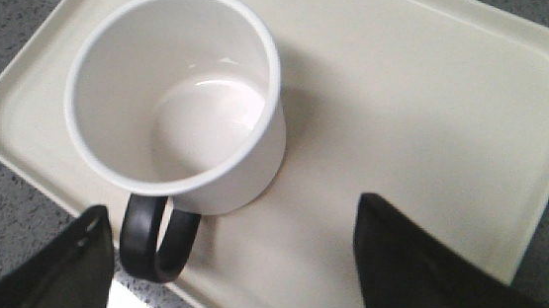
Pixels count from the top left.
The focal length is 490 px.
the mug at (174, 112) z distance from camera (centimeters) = 29.7
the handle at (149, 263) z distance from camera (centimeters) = 19.9
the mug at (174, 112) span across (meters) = 0.083
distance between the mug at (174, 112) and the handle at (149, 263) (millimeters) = 115
